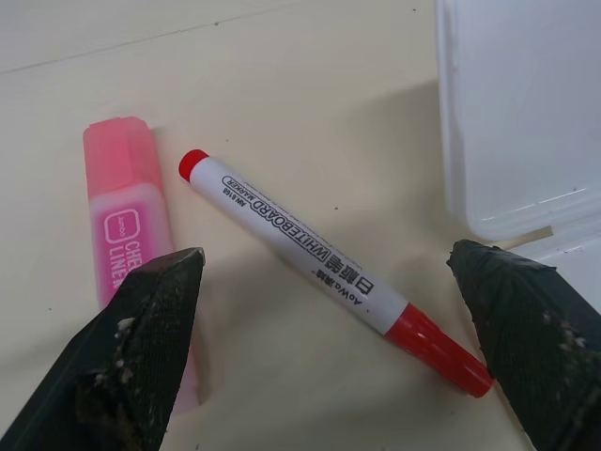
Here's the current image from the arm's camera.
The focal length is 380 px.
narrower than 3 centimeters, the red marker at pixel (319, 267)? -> yes
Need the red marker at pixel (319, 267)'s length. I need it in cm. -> 12.6 centimeters end to end.
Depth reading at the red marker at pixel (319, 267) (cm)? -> Roughly 11.9 centimeters.
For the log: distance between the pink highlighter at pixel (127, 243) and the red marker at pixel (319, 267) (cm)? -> They're about 6.3 centimeters apart.
